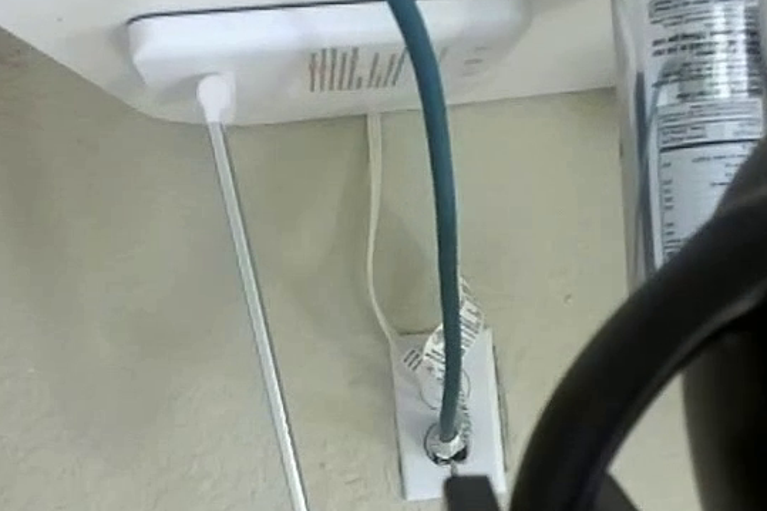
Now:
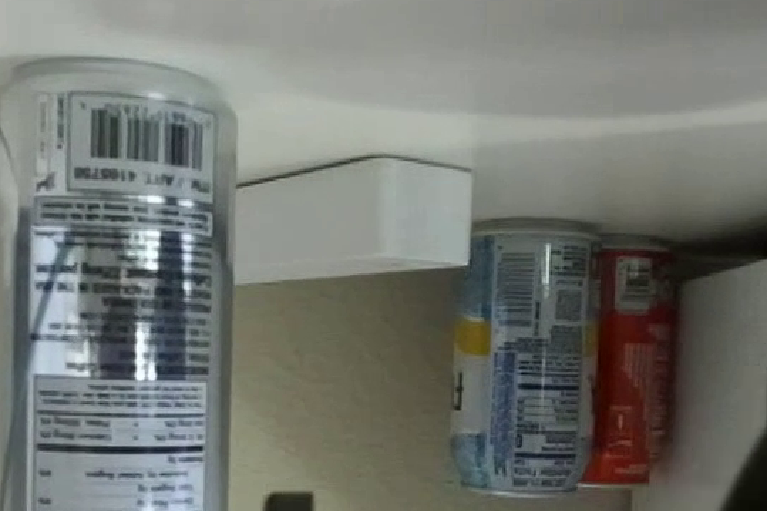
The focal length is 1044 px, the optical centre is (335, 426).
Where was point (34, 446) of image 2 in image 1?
[657, 152]
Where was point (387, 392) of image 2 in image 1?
out of view
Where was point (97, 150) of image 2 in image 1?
out of view
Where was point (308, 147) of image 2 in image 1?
out of view
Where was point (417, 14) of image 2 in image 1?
out of view
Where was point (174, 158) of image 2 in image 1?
out of view
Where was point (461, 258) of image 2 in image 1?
out of view
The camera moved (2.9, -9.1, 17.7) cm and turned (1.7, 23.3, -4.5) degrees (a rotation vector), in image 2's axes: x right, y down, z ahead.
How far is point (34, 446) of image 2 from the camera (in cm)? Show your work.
Same point in image 1: (657, 152)
Lens distortion: small
Without the rotation = (657, 152) rotated by (-1.7, -23.3, 4.5) degrees = (240, 204)
Disparity in y = 204 − 446 = -242 px
Pixels from centre = 204 − 426 = -222 px
Depth = (focal length × move down − pixels from centre × move ahead) / disparity = (1044 × (-9.1) − (-222) × 17.7) / (-242) = (-9500.4 − (-3929.4)) / (-242) = -5571 / (-242) = 23.0 cm
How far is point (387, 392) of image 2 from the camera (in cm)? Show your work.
Same point in image 1: out of view, so can't triangulate
Depth ≈ 56.0 cm
